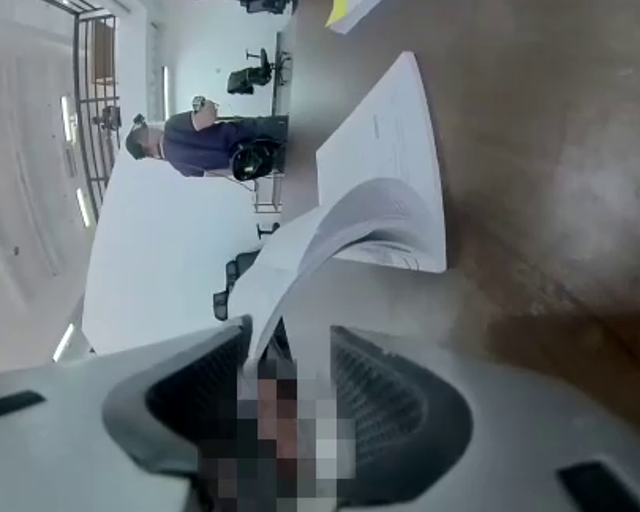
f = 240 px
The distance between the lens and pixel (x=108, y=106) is 257.2 cm.
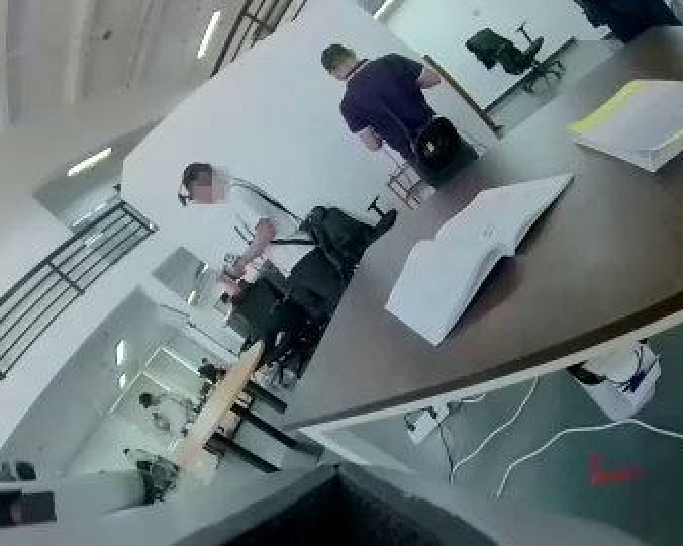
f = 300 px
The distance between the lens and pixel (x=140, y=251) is 399.7 cm.
